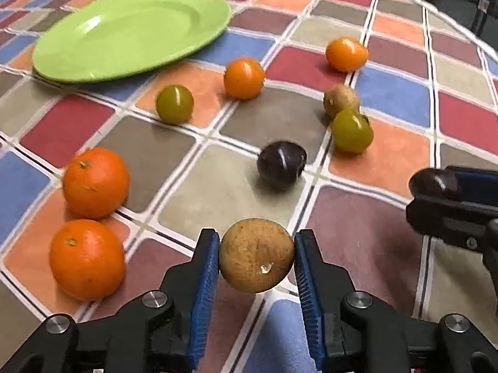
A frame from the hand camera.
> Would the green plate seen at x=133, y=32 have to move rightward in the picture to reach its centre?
Yes
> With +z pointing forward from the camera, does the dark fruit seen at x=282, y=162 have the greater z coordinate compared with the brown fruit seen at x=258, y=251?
Yes
